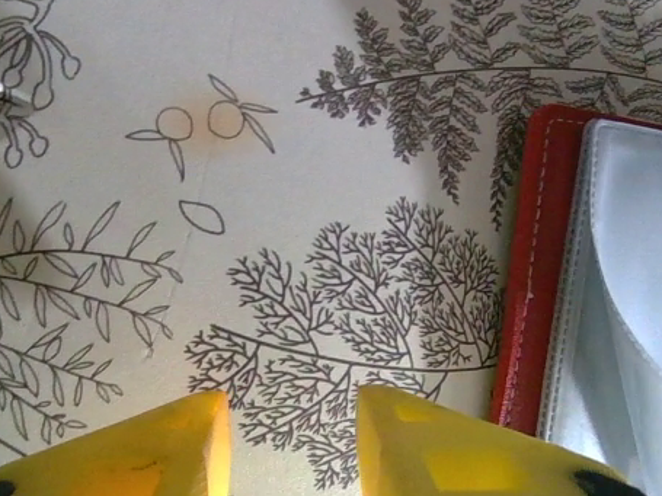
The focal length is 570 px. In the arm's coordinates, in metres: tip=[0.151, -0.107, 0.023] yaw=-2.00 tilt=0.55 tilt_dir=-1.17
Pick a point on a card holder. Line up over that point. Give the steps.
Card holder: at (648, 303)
Where the gripper would land: (265, 388)
Gap right in the picture ≈ 0.094 m
Gap up in the picture ≈ 0.008 m
Picture right, in the arm's axes = (cos(yaw), sin(yaw)) = (cos(-2.00), sin(-2.00)) = (-0.416, -0.909)
Picture up, in the arm's axes = (-sin(yaw), cos(yaw)) = (0.909, -0.416)
Move = gap right × picture right + gap up × picture up = 0.094 × (-0.416, -0.909) + 0.008 × (0.909, -0.416) = (-0.032, -0.089) m
New position = tip + move = (0.151, -0.107) + (-0.032, -0.089) = (0.119, -0.196) m
Distance to move = √((-0.032)² + (-0.089)²) = 0.095 m
Lined up before the move (within 0.02 m)? 0.095 ≥ 0.02, so no
